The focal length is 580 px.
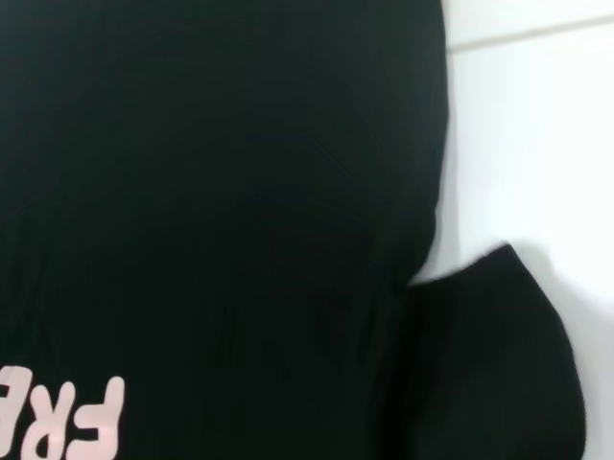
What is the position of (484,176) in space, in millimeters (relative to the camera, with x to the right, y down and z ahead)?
(86, -27, 291)

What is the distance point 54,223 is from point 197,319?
155mm

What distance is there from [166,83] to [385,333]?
0.258 m

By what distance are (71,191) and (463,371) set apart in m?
0.304

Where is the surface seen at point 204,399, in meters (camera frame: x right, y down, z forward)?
(-0.056, 0.087, 0.302)

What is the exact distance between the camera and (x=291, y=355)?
292 millimetres

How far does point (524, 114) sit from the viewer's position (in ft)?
0.967

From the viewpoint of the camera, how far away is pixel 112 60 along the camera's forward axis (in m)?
0.465

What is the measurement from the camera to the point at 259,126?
0.369 m

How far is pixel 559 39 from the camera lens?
30.5cm

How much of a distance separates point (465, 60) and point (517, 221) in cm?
10.3

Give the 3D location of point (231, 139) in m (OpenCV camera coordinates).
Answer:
(-0.052, -0.059, 0.374)

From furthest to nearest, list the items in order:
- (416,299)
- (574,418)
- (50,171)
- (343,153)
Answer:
1. (50,171)
2. (343,153)
3. (416,299)
4. (574,418)

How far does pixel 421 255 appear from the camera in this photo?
0.935 ft

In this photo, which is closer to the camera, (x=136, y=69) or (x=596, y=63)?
(x=596, y=63)

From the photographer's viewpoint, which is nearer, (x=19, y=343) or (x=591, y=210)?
(x=591, y=210)

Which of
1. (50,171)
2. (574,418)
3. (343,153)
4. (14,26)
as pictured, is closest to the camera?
(574,418)

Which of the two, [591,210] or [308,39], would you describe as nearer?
[591,210]

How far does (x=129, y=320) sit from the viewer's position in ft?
1.135

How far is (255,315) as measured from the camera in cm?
31.0

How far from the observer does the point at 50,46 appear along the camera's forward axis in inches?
20.15

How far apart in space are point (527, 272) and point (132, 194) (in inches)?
10.08

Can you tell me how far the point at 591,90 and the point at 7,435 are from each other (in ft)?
1.226
